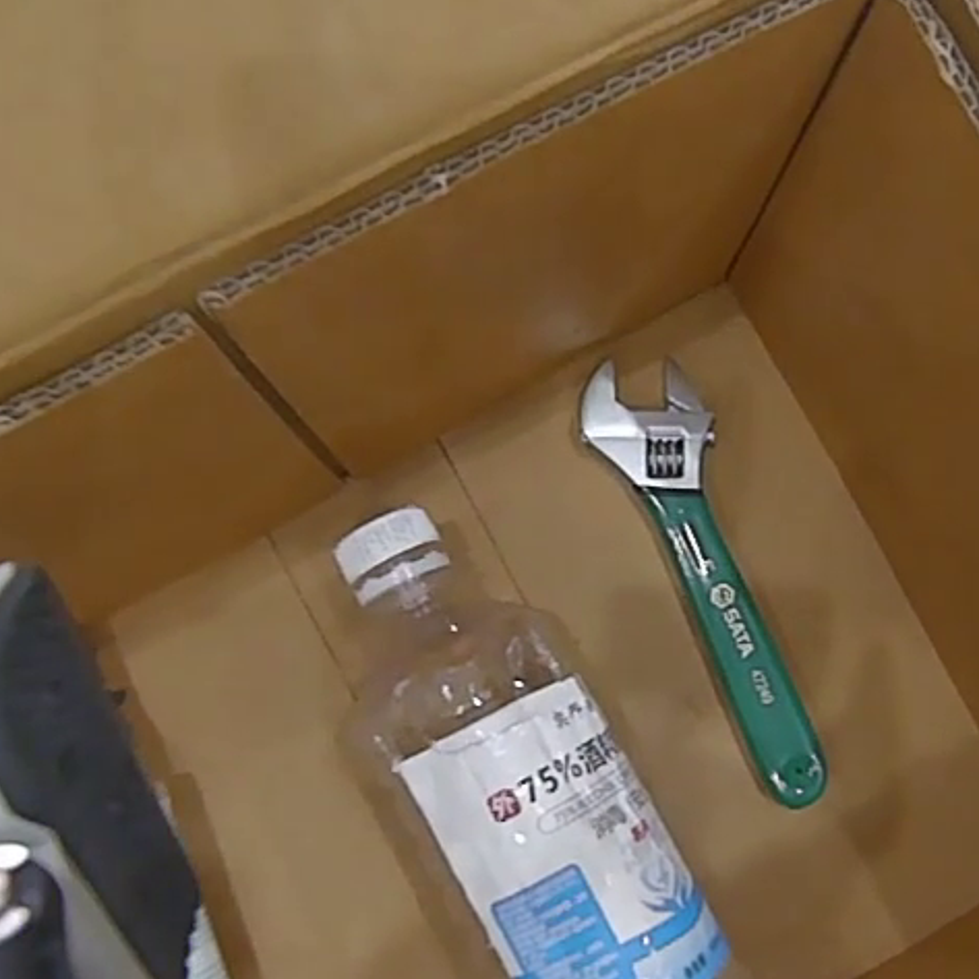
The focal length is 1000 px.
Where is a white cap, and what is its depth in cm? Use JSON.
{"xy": [398, 532], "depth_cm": 27.1}
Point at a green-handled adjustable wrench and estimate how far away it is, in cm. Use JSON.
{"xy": [665, 441], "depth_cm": 28.7}
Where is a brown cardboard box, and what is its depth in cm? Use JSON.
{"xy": [85, 32], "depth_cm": 13.2}
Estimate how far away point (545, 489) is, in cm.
28.7
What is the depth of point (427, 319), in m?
0.215
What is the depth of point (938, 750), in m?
0.293
